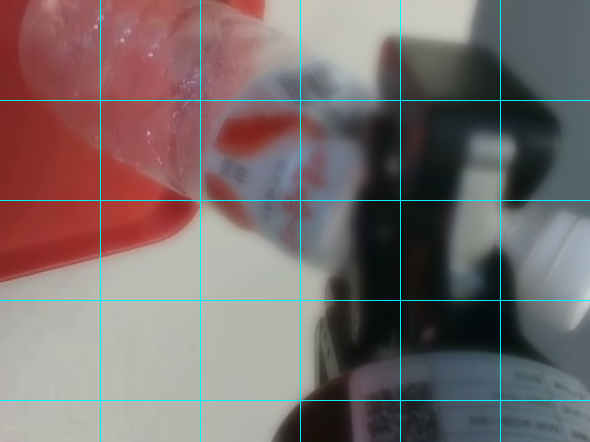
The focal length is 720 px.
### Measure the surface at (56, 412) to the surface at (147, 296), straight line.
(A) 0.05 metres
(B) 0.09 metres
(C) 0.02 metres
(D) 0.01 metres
B

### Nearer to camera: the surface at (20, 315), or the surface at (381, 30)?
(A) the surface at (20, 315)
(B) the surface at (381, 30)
A

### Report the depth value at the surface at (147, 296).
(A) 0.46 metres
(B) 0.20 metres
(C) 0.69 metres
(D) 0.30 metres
A

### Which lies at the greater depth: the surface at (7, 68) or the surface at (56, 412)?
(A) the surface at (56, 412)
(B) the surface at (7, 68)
A

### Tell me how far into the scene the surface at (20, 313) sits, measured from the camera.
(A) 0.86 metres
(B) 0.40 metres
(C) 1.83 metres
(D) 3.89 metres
B

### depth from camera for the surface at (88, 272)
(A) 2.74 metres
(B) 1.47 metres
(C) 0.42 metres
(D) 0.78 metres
C

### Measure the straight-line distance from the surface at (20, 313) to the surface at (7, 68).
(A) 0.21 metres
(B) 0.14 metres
B

